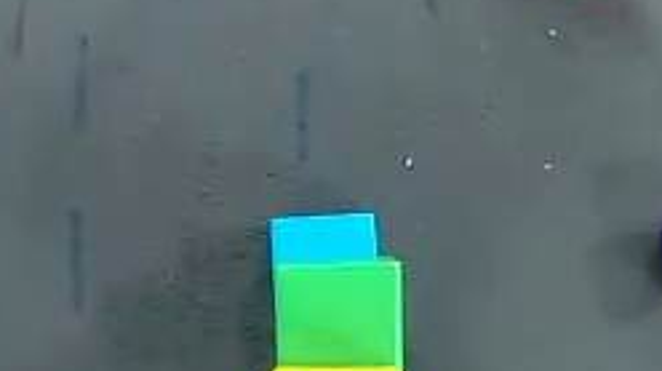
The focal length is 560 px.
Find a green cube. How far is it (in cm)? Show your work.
Position in the image: (337, 308)
Edge pixels: (276, 313), (401, 313)
Apparent size = 401 - 276 = 125 px
Real size: about 2.9 cm
Distance from the camera = focal length * real size / apparent size = 560 * 2.9 / 125 = 13.0 cm
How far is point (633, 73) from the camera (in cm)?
19.1
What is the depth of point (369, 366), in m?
0.129
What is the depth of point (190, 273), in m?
0.189
